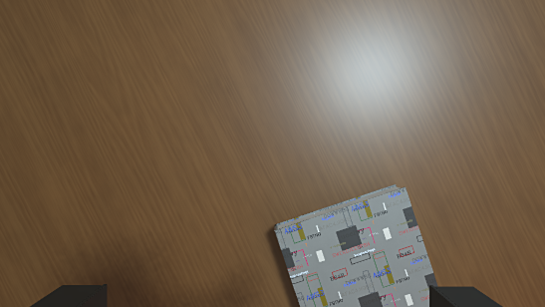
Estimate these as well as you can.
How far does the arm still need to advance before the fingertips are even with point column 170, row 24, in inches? 10.7 in.
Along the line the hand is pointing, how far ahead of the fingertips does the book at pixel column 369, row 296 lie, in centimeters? 23.7 cm.
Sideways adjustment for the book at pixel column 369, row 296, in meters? 0.097 m right.
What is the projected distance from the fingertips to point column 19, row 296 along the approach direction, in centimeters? 27.0 cm.
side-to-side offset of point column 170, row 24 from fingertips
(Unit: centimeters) 10.4 cm left.
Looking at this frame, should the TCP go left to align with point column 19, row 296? Yes.
